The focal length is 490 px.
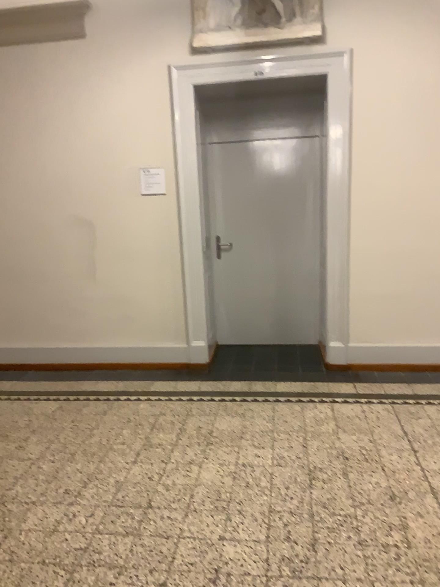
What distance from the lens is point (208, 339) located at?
436 cm

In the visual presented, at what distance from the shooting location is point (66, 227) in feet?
13.9

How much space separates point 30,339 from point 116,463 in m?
2.11

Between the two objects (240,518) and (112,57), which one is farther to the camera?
(112,57)

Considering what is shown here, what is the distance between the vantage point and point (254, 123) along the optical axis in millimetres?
4453

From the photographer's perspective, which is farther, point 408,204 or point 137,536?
point 408,204

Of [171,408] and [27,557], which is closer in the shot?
[27,557]

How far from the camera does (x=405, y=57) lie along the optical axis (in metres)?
3.62

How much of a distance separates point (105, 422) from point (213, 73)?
8.92ft

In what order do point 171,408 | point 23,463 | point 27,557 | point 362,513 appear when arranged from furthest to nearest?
point 171,408, point 23,463, point 362,513, point 27,557

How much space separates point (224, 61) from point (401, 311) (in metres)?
2.43

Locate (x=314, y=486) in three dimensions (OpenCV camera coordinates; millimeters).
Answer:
(491, 1029, 2523)

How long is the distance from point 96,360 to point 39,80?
7.99 feet

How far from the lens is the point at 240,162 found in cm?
455

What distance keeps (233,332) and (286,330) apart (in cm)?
53

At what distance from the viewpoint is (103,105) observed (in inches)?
157

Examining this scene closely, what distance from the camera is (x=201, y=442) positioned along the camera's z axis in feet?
9.89

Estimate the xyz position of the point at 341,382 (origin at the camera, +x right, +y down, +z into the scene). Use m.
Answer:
(0.97, 0.76, 3.84)

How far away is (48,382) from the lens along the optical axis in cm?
414

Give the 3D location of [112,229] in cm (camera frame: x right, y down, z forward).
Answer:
(-92, -50, 419)

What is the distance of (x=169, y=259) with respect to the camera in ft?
13.7

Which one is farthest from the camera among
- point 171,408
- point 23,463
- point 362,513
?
point 171,408

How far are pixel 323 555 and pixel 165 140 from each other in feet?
10.3
